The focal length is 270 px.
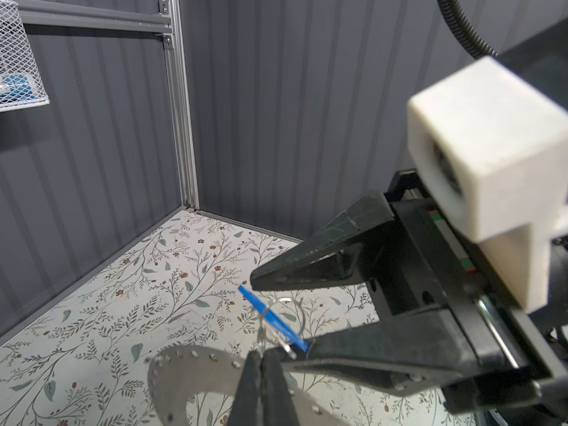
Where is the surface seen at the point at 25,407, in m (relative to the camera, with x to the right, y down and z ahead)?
(-0.359, 0.252, 0.354)

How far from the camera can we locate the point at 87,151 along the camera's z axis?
524 millimetres

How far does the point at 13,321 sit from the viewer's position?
46.2 centimetres

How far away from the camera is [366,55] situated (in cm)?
55.0

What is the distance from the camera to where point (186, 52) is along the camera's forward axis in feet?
2.201

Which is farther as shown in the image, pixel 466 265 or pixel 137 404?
pixel 137 404

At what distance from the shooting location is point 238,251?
0.666 metres

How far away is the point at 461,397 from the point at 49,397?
504 mm

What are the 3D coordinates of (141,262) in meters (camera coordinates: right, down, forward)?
(-0.327, 0.106, 0.604)

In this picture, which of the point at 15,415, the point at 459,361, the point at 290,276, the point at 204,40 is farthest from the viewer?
the point at 204,40

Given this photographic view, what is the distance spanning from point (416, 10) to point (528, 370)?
0.566 metres

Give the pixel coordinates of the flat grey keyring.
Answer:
[174,388]

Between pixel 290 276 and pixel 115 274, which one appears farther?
pixel 115 274

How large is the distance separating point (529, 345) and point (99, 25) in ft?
2.176

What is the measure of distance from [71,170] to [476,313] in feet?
2.083

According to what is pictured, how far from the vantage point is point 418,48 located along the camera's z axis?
20.46 inches

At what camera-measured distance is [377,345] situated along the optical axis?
0.366 feet

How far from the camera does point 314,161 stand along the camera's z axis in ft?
2.235
